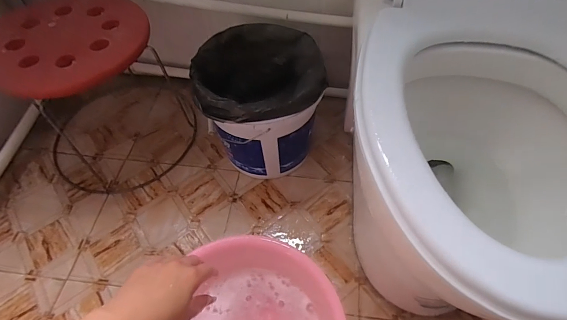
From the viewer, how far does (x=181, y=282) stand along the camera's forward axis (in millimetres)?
356

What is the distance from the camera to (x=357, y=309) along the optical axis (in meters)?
0.63

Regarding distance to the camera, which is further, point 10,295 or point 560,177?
point 10,295

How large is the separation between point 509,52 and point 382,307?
493 mm

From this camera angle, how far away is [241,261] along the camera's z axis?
0.65m

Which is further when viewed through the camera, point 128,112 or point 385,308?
point 128,112

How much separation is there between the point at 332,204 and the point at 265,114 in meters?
0.29

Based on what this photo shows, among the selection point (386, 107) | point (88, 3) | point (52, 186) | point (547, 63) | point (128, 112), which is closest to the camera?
point (386, 107)

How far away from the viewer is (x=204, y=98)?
0.59 meters

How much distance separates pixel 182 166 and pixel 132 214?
0.521 feet

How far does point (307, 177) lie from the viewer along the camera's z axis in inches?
31.41

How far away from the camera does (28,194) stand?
0.80 m

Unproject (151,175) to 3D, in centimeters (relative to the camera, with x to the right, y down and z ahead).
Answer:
(-32.7, 3.7, 81.5)

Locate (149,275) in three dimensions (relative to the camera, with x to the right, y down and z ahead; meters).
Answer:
(-0.141, 0.122, 0.349)

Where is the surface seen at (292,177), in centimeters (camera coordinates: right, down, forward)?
(2.3, 4.3, 80.0)

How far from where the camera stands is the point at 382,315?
0.62m

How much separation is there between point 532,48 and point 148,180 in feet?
2.60

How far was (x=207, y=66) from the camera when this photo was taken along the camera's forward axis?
69.2 centimetres

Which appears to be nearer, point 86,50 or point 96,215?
point 86,50

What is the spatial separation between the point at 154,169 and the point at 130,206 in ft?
0.34

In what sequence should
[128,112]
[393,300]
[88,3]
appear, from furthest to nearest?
[128,112], [88,3], [393,300]

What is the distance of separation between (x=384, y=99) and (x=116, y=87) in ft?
2.69

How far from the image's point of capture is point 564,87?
1.366 ft
